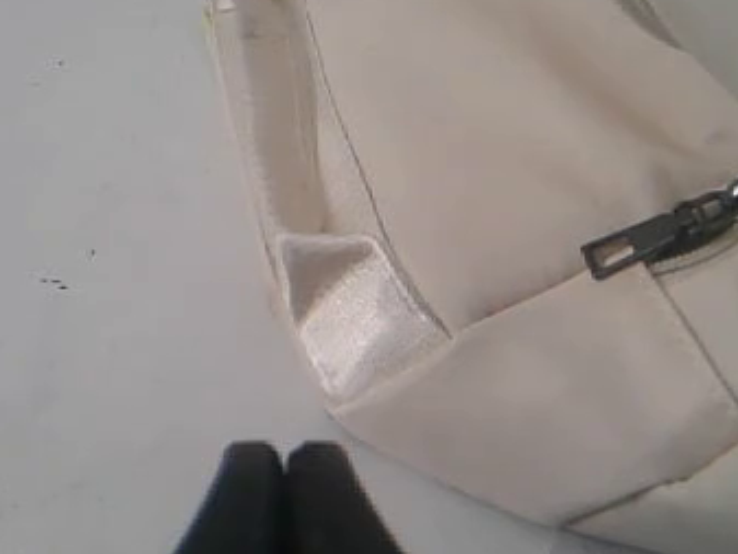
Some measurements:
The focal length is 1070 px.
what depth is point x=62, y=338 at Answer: around 31.3 cm
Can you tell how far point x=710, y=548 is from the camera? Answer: around 23.6 cm
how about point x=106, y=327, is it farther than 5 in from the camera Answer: yep
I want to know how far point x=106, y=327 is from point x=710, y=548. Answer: around 17.4 cm
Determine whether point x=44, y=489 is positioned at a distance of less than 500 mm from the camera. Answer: yep
